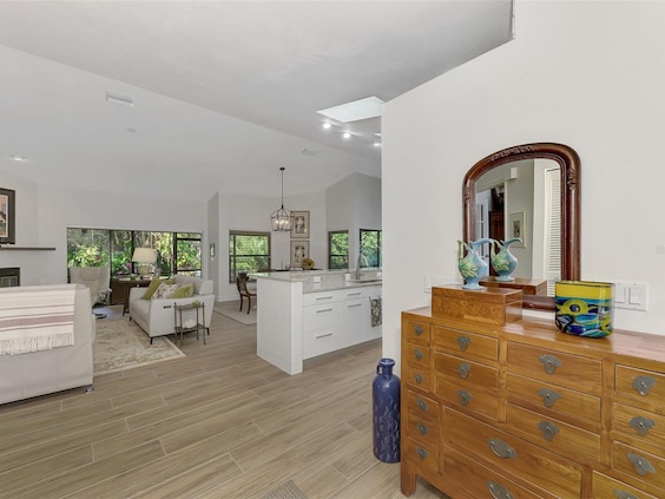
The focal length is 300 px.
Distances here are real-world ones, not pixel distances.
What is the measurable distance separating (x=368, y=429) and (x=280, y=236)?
7213mm

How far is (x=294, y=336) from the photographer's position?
338cm

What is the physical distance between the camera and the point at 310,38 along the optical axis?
2492mm

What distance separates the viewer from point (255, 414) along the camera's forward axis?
256cm

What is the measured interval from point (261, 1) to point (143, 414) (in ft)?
11.0

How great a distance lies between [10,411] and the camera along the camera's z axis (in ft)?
8.24

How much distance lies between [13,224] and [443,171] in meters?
7.79

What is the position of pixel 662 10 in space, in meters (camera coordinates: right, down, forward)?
(1.39, -1.01, 1.34)

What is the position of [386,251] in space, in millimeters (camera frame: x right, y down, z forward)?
(426, 18, 2475)

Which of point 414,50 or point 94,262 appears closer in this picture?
point 414,50

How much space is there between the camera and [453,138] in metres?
2.03

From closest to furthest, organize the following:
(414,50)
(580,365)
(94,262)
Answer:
(580,365)
(414,50)
(94,262)

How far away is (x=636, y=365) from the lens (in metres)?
1.08

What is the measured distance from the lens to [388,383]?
2021 mm

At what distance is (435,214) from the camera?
84.2 inches

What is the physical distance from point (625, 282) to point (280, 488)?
208 cm

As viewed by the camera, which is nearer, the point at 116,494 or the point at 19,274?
the point at 116,494

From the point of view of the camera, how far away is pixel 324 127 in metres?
4.83

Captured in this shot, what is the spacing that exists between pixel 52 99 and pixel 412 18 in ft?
14.8

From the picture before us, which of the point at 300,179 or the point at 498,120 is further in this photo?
the point at 300,179

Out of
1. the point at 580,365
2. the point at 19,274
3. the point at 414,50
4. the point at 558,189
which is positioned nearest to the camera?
the point at 580,365

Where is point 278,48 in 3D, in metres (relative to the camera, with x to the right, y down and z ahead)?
(-0.48, -1.75, 2.64)

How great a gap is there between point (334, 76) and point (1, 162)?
631cm
